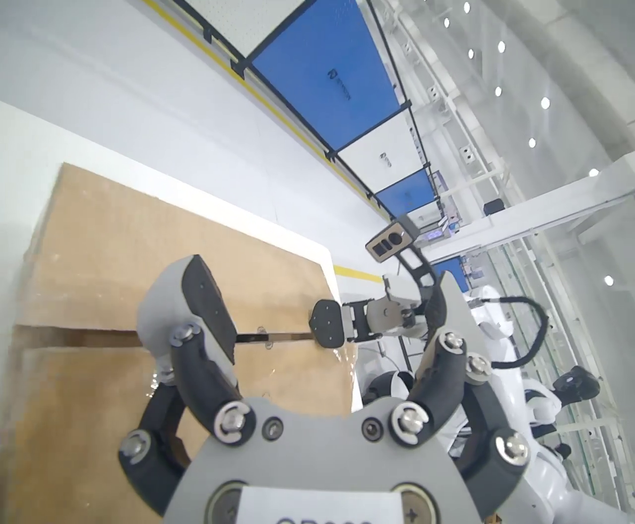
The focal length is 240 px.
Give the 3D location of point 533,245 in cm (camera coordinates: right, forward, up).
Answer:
(676.6, 735.6, 52.1)

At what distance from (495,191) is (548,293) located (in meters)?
3.608

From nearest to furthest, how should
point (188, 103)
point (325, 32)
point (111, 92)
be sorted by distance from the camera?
point (111, 92) → point (188, 103) → point (325, 32)

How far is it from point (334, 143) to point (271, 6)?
154.3cm

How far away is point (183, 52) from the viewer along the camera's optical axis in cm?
144.2

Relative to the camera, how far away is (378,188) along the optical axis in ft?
13.786

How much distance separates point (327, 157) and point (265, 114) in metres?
1.172

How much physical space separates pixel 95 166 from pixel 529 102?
1052.1cm

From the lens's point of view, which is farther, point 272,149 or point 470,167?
point 470,167

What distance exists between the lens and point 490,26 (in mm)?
6637

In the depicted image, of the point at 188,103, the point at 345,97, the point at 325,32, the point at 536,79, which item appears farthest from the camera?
the point at 536,79

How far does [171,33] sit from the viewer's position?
1.400 meters

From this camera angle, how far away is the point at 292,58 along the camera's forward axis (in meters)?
1.966

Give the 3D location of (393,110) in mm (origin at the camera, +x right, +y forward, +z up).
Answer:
(800, 2694, 1758)

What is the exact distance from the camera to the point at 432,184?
446.1cm

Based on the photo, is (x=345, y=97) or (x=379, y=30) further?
(x=345, y=97)

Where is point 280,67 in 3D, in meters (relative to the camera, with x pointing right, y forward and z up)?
(-0.383, 2.010, 1.711)

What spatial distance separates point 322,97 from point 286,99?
366 mm

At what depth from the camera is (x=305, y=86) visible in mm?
2227

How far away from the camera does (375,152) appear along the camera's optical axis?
10.873 feet

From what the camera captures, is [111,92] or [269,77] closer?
[111,92]

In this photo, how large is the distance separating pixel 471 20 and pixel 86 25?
10.418 m

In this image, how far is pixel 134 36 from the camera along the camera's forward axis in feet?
3.769
